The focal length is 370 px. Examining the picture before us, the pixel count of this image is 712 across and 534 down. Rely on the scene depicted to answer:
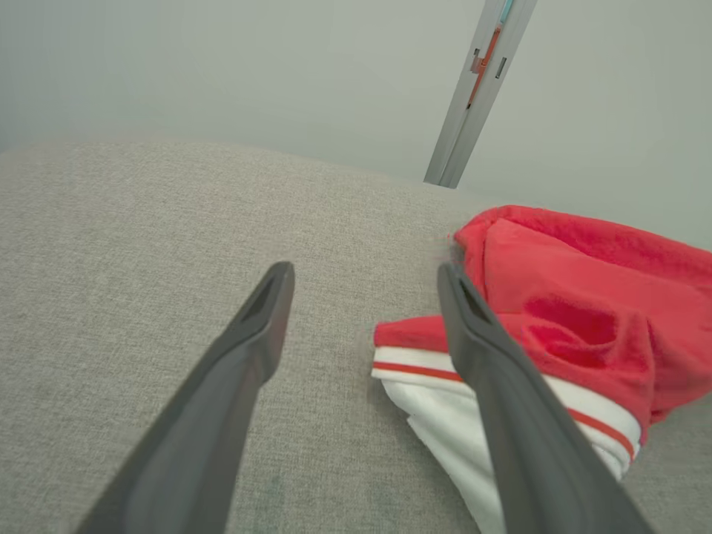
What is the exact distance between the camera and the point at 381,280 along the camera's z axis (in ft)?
0.878

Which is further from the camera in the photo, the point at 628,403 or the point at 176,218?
the point at 176,218

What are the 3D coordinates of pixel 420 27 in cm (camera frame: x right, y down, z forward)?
(10.8, -40.3, 58.3)

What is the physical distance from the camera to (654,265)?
0.941 ft

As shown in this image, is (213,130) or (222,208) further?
(213,130)

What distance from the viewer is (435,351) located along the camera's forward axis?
7.01 inches

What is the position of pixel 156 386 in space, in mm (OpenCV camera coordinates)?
(-99, 60, 179)

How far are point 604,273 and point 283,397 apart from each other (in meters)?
0.219

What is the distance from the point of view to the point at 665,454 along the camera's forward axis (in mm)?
210

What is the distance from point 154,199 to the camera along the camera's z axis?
29.1 centimetres

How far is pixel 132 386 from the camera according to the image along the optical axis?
17.7 cm

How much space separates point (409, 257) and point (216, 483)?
247mm

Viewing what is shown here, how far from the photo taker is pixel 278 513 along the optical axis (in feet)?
0.504

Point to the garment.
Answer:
(591, 296)

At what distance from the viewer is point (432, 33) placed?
1.933ft

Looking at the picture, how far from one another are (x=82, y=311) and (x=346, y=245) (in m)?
0.179

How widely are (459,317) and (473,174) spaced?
72.5cm

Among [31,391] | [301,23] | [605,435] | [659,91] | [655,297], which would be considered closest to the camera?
[605,435]
